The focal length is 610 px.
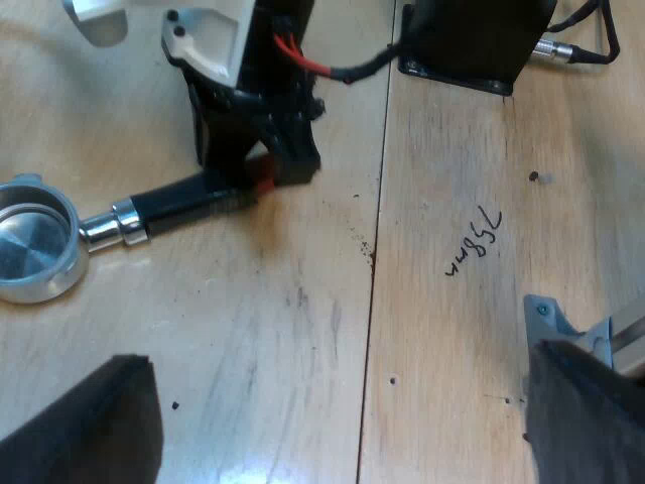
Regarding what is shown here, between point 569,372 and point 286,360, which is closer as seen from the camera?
point 569,372

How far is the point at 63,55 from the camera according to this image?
42.8cm

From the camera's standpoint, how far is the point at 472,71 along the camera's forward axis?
48.6 centimetres

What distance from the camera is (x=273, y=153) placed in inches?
11.65

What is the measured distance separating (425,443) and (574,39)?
39.9 centimetres

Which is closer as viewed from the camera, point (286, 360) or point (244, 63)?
point (244, 63)

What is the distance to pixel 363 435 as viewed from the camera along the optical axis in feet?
1.098

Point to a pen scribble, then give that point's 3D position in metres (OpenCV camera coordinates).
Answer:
[471, 244], at (0.095, -0.009, 0.414)

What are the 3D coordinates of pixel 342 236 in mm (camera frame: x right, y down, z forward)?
(8, -14, 397)

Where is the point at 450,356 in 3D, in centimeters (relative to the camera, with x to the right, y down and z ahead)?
(7.2, 5.9, 36.8)

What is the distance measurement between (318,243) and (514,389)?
0.148m

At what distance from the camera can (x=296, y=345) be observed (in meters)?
0.353

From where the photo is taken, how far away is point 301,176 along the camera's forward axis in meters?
0.304

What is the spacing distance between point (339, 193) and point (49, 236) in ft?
0.591

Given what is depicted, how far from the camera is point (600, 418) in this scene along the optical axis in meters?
0.093

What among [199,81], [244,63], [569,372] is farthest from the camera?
[199,81]

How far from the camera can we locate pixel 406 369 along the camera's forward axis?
1.177 feet

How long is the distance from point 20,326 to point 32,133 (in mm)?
133
